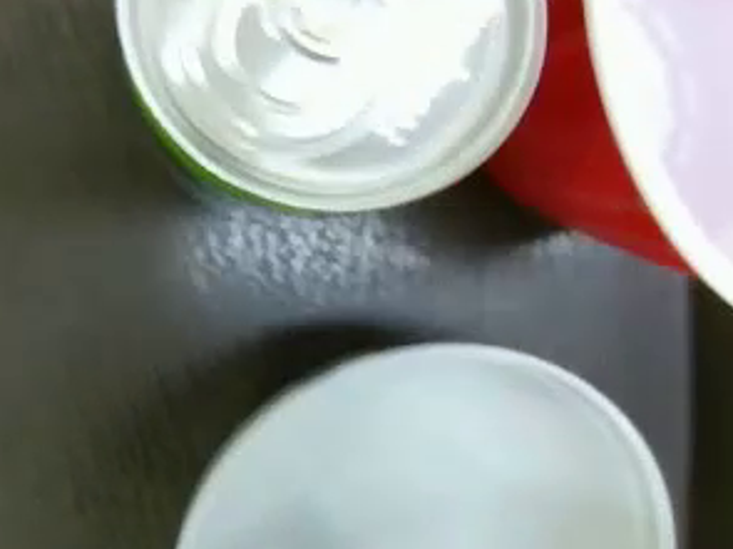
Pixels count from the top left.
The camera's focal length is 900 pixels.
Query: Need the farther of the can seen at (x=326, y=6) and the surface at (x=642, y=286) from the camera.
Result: The surface at (x=642, y=286).
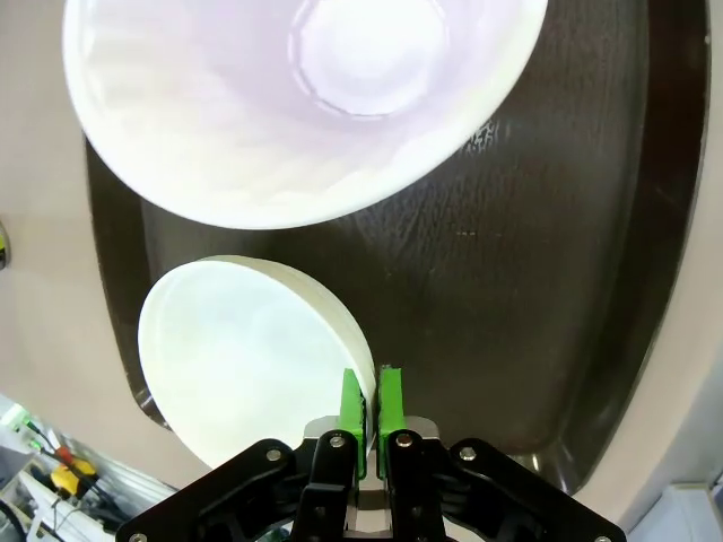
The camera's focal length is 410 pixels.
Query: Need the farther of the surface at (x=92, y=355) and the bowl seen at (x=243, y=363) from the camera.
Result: The surface at (x=92, y=355).
